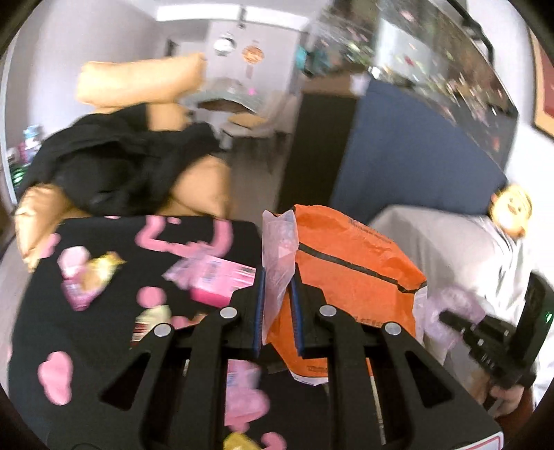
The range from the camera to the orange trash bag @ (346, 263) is 13.8cm.
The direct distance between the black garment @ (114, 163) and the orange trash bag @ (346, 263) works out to 63.6cm.
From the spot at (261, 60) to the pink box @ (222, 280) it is 441.9cm.
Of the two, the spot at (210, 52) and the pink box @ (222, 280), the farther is the spot at (210, 52).
